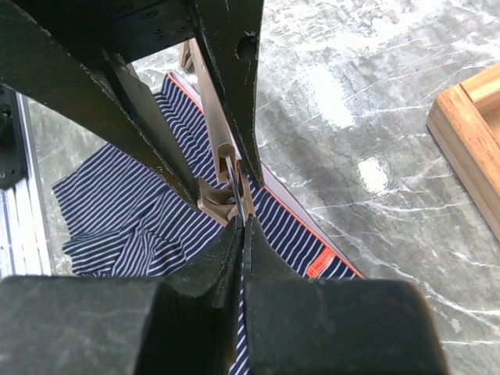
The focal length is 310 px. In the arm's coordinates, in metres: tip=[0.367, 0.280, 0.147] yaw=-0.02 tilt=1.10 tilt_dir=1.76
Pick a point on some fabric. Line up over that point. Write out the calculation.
Fabric: at (130, 226)
Spot straight below the gripper: (306, 232)
Offset right in the image ≈ -0.195 m
Offset up in the image ≈ 0.007 m
Image right, in the arm's axes = (cos(yaw), sin(yaw)) = (cos(-0.02), sin(-0.02)) = (1.000, -0.020)
Image up, in the arm's axes = (-sin(yaw), cos(yaw)) = (0.020, 1.000)
Move = offset right · image right + offset up · image up = -0.195 · (1.000, -0.020) + 0.007 · (0.020, 1.000) = (-0.195, 0.011) m
Goal = tip + move = (0.367, 0.280) + (-0.195, 0.011) = (0.172, 0.291) m
Distance to move = √((-0.195)² + 0.011²) = 0.195 m
Already lined up (within 0.02 m)? 0.195 ≥ 0.02, so no
